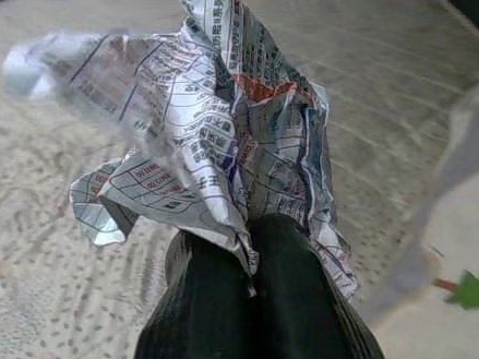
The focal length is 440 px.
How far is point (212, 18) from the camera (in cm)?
10.2
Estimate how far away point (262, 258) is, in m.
0.073
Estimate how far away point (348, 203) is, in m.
0.618
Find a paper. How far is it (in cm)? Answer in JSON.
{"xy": [222, 121], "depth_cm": 9.2}
